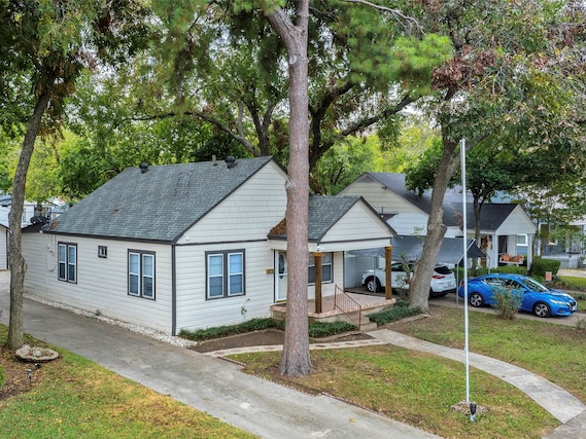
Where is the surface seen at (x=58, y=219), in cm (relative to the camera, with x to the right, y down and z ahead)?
(-922, 0, 2023)

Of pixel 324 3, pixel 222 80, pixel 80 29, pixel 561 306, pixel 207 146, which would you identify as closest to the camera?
pixel 80 29

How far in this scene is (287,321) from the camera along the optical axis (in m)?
11.4

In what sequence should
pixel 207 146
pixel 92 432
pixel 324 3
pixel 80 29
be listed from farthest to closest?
pixel 207 146 → pixel 324 3 → pixel 80 29 → pixel 92 432

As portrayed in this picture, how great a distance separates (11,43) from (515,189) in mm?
25104

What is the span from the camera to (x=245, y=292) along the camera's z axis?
16130 mm

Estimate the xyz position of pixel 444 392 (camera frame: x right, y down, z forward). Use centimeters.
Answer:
(298, 340, 1011)

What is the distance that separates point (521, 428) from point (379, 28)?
32.4ft

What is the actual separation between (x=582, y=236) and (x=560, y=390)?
8.96m

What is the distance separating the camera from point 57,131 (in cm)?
1515

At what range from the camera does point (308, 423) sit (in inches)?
339

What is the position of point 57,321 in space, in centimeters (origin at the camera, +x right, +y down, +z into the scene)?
(-743, 321, 1623)

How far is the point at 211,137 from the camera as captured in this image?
89.2 ft

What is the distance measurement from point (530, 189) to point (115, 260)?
76.9ft

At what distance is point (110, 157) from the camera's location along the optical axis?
27.0m

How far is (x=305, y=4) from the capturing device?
37.8 ft

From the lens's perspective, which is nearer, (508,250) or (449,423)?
(449,423)

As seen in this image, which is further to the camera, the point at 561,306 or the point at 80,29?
the point at 561,306

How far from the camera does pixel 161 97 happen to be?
21.5m

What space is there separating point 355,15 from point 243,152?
15.2 m

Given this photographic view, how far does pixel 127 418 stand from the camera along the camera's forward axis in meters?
8.50

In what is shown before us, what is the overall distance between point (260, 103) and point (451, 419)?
59.8 ft

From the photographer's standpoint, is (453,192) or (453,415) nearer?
(453,415)
